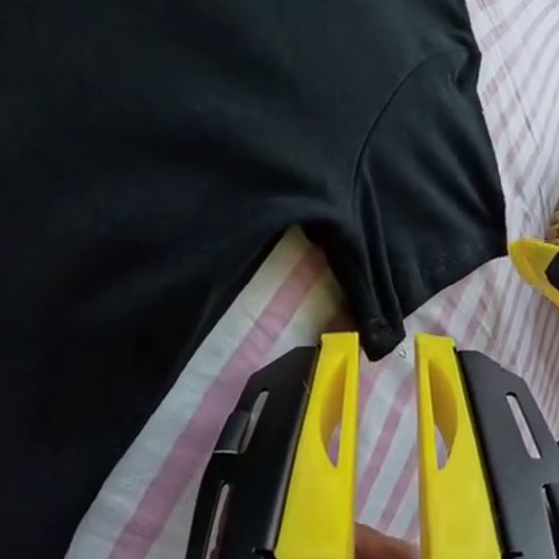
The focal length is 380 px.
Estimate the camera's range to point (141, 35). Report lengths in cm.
~12.3 cm
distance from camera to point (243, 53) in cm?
~14.4 cm
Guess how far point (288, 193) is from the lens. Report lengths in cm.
~15.5 cm
